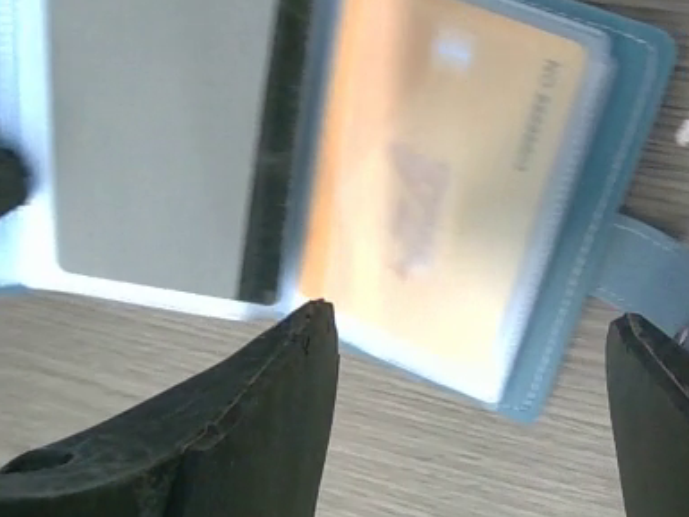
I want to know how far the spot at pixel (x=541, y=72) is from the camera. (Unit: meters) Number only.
0.155
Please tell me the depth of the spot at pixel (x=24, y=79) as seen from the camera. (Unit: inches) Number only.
7.0
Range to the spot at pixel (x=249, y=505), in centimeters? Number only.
9.9
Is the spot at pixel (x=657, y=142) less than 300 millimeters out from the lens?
Yes.
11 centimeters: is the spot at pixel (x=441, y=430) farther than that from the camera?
Yes.
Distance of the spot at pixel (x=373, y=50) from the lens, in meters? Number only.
0.169
